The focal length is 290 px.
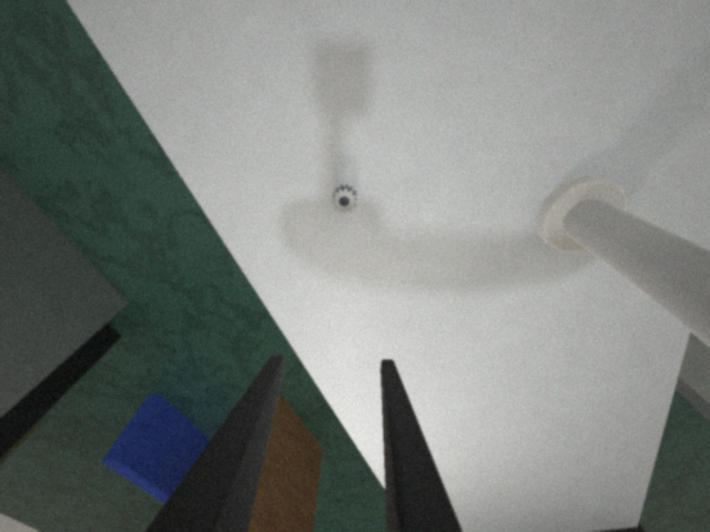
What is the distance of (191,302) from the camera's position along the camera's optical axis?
4.875 feet

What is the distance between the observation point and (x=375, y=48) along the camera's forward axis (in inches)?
11.07

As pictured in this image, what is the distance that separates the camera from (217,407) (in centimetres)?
192.9

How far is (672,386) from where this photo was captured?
0.513 metres

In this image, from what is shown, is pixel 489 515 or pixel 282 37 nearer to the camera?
pixel 282 37

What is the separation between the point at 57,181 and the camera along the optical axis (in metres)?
1.187

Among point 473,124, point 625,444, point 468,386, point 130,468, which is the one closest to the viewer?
point 473,124

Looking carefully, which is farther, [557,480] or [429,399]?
[557,480]

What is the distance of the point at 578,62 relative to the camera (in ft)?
0.928

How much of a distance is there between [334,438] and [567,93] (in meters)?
2.295

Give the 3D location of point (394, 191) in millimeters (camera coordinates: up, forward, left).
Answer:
(90, 351, -47)

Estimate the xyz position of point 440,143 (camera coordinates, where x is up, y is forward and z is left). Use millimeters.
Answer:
(135, 323, -95)

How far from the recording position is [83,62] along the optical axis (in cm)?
98.0

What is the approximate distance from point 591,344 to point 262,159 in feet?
1.835

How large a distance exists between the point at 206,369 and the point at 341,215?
5.777ft

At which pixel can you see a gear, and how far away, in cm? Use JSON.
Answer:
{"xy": [344, 204], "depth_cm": 34.7}

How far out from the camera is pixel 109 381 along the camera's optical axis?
1823mm

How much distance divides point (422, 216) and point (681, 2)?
0.945 ft
